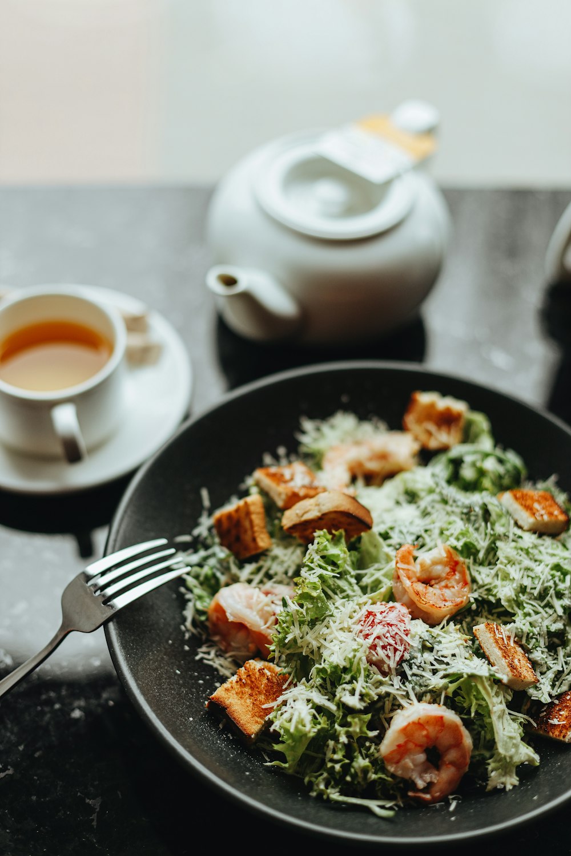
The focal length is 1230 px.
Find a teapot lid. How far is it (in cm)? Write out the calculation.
Position in the image: (328, 193)
Edge pixels: (258, 172), (405, 215)
Size in the image = √((405 − 258)² + (215 − 172)²) = 153 px
Actual size ≈ 8.6 cm
Distance = focal length × actual size ÷ size in the image = 1230 × 8.6 ÷ 153 = 69.1 cm
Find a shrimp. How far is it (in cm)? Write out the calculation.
Position in the image: (421, 739)
Edge pixels: (411, 705), (444, 796)
Size in the image = √((444 − 411)² + (796 − 705)²) = 97 px
Actual size ≈ 4.0 cm
Distance = focal length × actual size ÷ size in the image = 1230 × 4.0 ÷ 97 = 50.7 cm
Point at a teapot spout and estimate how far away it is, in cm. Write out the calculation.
Position in the image: (253, 303)
Edge pixels: (208, 271), (296, 331)
Size in the image = √((296 − 208)² + (331 − 271)²) = 107 px
Actual size ≈ 5.8 cm
Distance = focal length × actual size ÷ size in the image = 1230 × 5.8 ÷ 107 = 66.7 cm
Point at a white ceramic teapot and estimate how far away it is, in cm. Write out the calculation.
Position in the image: (321, 246)
Edge pixels: (208, 242), (444, 251)
Size in the image = √((444 − 208)² + (251 − 242)²) = 236 px
Actual size ≈ 12.9 cm
Distance = focal length × actual size ÷ size in the image = 1230 × 12.9 ÷ 236 = 67.2 cm
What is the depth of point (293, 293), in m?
0.664
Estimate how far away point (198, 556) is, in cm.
58.3
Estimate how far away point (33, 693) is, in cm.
57.3
